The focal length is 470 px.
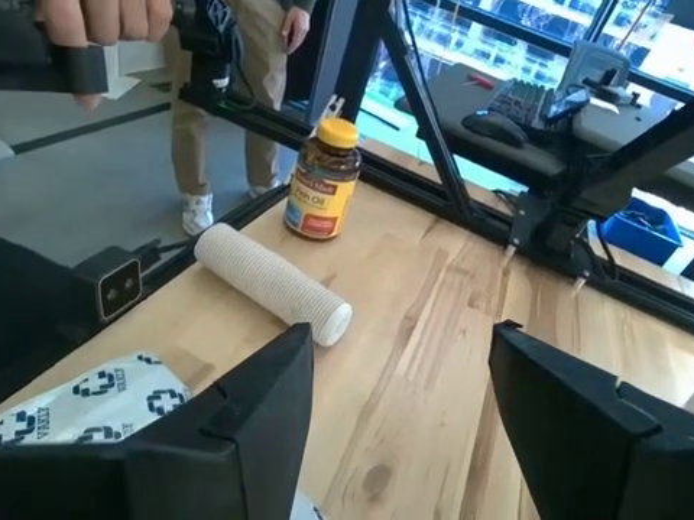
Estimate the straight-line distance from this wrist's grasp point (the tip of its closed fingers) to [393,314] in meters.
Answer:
0.40

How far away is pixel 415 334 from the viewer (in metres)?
0.48

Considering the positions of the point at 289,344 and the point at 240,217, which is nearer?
the point at 289,344

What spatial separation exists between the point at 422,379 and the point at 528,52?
3621mm

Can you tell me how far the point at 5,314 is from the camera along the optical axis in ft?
1.28

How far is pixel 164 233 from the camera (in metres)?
1.81

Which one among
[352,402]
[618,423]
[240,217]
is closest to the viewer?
[618,423]

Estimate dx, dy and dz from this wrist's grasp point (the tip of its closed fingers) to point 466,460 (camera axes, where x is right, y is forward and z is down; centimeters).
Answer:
(8.4, 27.1, 14.6)

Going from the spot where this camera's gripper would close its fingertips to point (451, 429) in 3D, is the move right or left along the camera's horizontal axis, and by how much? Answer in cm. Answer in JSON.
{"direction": "right", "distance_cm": 7.7}

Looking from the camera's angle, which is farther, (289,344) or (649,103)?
(649,103)

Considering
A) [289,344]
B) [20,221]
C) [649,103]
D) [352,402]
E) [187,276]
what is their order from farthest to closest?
[20,221]
[649,103]
[187,276]
[352,402]
[289,344]

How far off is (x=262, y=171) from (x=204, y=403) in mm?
1976

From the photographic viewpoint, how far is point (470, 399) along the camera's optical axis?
0.43 m

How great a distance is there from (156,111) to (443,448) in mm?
2678

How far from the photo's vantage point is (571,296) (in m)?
0.63

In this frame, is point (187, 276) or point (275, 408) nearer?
point (275, 408)

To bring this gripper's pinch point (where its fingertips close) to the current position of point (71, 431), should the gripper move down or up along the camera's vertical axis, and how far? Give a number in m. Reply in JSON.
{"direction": "down", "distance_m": 0.078}

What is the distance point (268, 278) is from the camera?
17.10 inches

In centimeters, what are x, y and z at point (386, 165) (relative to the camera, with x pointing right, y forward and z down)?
(6.5, 75.8, -15.4)

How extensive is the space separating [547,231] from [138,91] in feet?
8.92

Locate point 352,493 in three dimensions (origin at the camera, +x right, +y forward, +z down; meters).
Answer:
(0.004, 0.332, 0.167)

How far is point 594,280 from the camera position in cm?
66.0

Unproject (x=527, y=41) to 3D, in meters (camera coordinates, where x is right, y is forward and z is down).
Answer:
(1.322, 3.365, -1.608)

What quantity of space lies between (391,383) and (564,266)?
371mm

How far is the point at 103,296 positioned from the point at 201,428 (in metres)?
0.35

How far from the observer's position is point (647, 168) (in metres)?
0.52

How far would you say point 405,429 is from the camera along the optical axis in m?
0.39
